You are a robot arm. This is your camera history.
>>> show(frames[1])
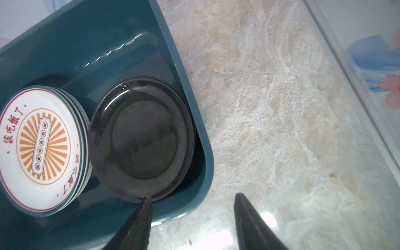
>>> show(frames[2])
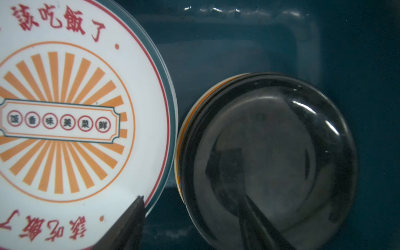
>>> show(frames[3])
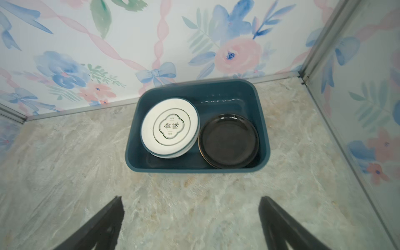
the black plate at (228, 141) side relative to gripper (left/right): right
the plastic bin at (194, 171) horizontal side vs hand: right
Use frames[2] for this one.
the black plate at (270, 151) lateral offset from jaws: right 7.1 centimeters
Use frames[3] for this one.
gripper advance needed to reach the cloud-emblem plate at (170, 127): 31.8 centimeters
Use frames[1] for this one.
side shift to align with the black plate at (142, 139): left 6.2 centimeters
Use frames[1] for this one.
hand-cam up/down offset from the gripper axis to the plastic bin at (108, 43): up 9.5 centimeters
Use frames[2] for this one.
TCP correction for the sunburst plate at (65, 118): left 9.6 centimeters; up 4.2 centimeters
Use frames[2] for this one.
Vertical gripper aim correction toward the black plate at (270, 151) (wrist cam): up
